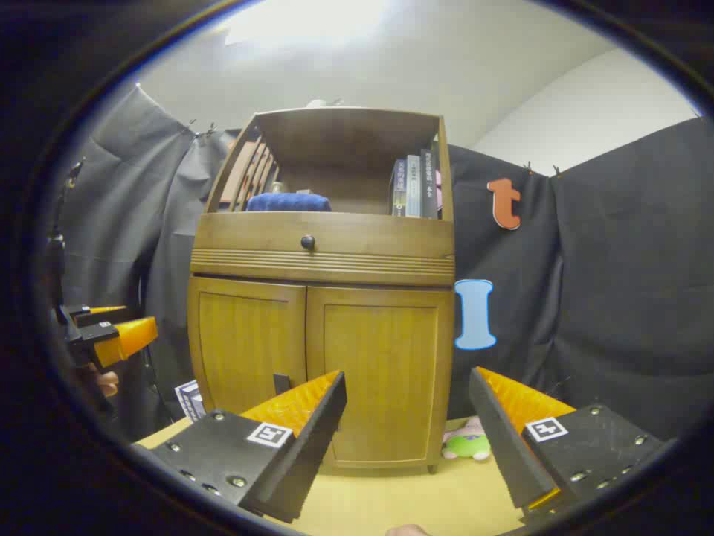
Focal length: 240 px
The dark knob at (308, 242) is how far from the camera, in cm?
It's about 41.9 centimeters away.
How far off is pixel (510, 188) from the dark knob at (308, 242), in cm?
approx 101.8 centimeters
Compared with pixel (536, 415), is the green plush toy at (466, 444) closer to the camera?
no
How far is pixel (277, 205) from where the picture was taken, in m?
That's 0.468 meters.
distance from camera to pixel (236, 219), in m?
0.437 meters, roughly.
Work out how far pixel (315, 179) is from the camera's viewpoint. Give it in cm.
I'd say 86.6 centimeters.
